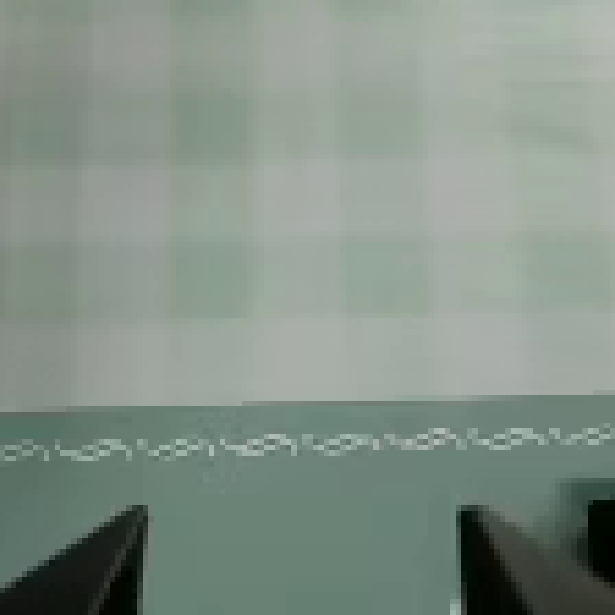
Relative to the camera, the surface at x=568, y=612 sits at a depth of 153 millimetres.
From the viewpoint of this photo, the surface at x=178, y=365 is 556 millimetres away.
From the surface at x=156, y=453 to the surface at x=112, y=463 it is 19 millimetres.
The scene depth at the surface at x=156, y=453 is 542 millimetres.
The distance between the lens and the surface at x=30, y=255 is 576 millimetres.
Straight-line distance, the surface at x=178, y=365 to the surface at x=30, y=255: 88 millimetres.
